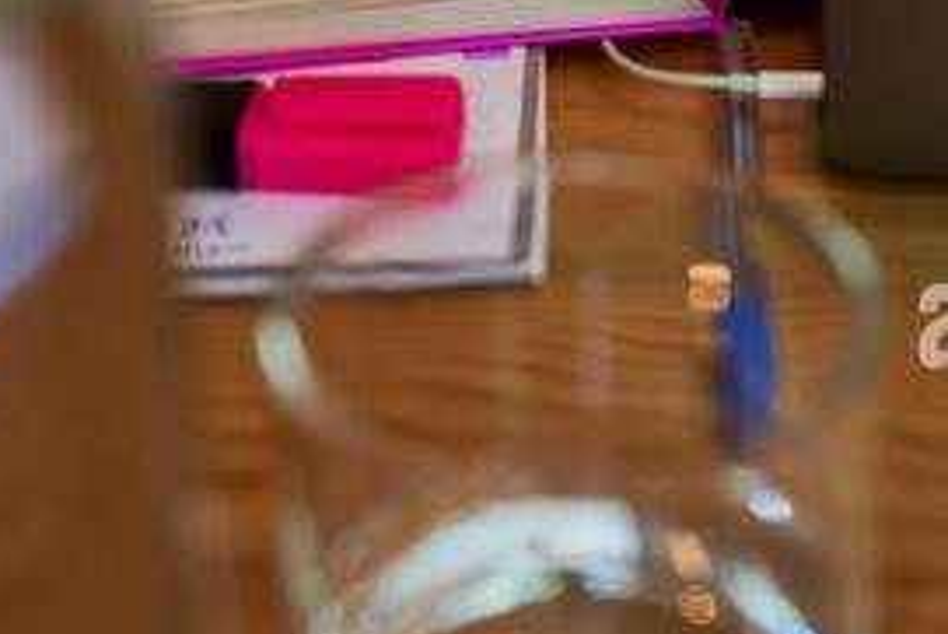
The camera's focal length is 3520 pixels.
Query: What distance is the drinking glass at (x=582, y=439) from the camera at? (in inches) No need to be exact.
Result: 20 in
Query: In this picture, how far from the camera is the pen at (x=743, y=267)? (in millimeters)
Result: 584 mm
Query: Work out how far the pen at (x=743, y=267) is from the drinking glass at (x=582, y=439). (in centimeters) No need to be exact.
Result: 8 cm
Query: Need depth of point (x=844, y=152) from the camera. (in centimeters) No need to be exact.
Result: 66 cm
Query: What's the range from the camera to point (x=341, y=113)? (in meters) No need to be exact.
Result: 0.66 m
